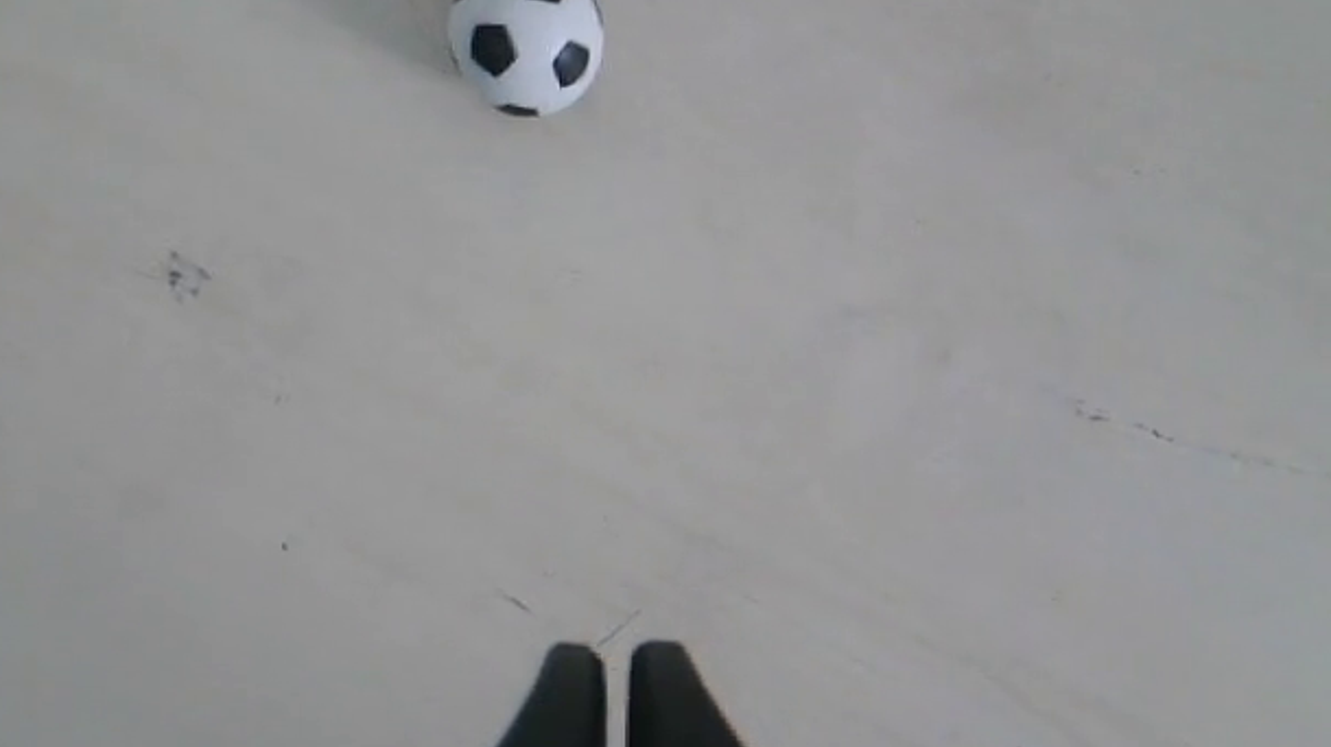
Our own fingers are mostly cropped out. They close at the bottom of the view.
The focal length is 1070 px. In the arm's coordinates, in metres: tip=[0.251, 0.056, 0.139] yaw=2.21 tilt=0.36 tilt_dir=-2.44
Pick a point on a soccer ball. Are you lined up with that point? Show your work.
Soccer ball: at (527, 36)
Where the gripper would land: (628, 559)
Gap right in the image ≈ -0.025 m
Gap up in the image ≈ 0.118 m
Image right, in the arm's axes = (cos(yaw), sin(yaw)) = (cos(2.21), sin(2.21)) = (-0.597, 0.803)
Image up, in the arm's axes = (-sin(yaw), cos(yaw)) = (-0.803, -0.597)
Move = gap right * image right + gap up * image up = -0.025 * (-0.597, 0.803) + 0.118 * (-0.803, -0.597) = (-0.080, -0.091) m
Target = tip + move = (0.251, 0.056) + (-0.080, -0.091) = (0.171, -0.035) m
Distance to move = sqrt((-0.080)^2 + (-0.091)^2) = 0.121 m
Lined up (within 0.02 m)? 0.121 >= 0.02, so no
